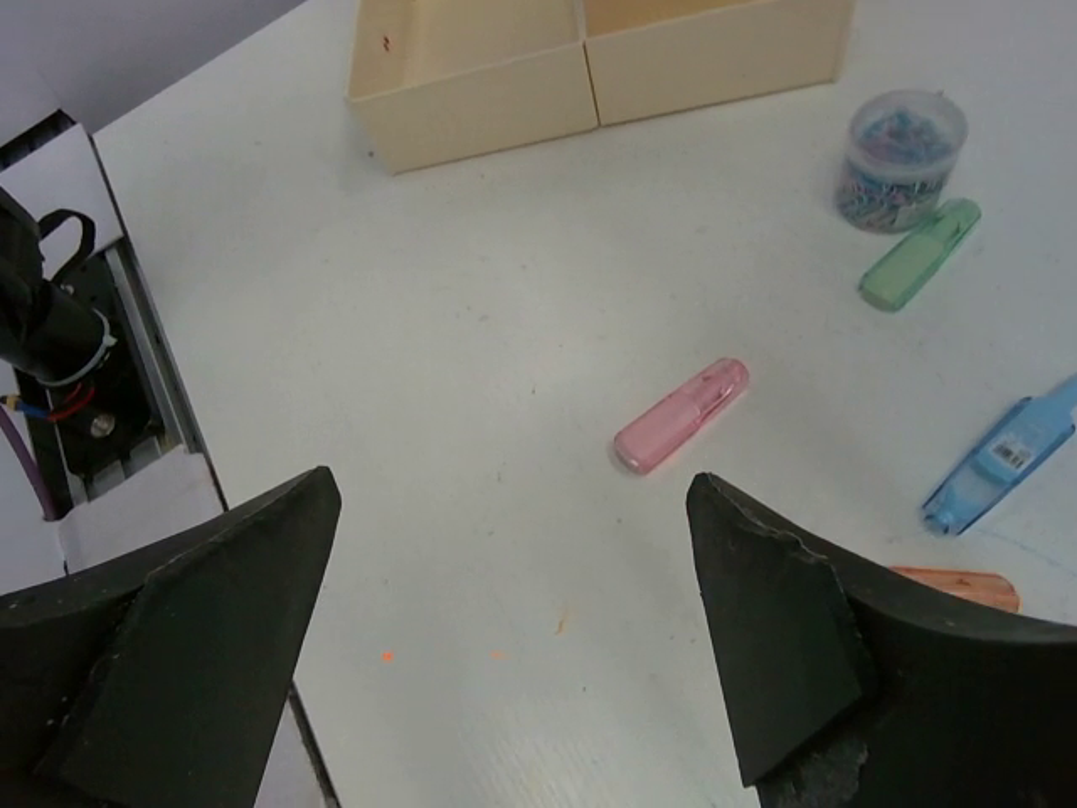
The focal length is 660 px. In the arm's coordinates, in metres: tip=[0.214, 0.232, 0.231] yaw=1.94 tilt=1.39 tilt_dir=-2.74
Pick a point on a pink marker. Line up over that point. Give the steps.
Pink marker: pixel (675, 419)
Spot straight below the gripper: (617, 643)
Error right in the picture ~ 0.040 m
Error up in the picture ~ 0.113 m
Picture right, in the arm's axes = (cos(yaw), sin(yaw)) = (cos(1.94), sin(1.94)) = (-0.361, 0.933)
Picture up, in the arm's axes = (-sin(yaw), cos(yaw)) = (-0.933, -0.361)
Move = error right * picture right + error up * picture up = 0.040 * (-0.361, 0.933) + 0.113 * (-0.933, -0.361) = (-0.120, -0.003) m
Goal = tip + move = (0.214, 0.232) + (-0.120, -0.003) = (0.094, 0.229) m
Length of the move = sqrt((-0.120)**2 + (-0.003)**2) = 0.120 m
Already lined up (within 0.02 m)? 0.120 >= 0.02, so no
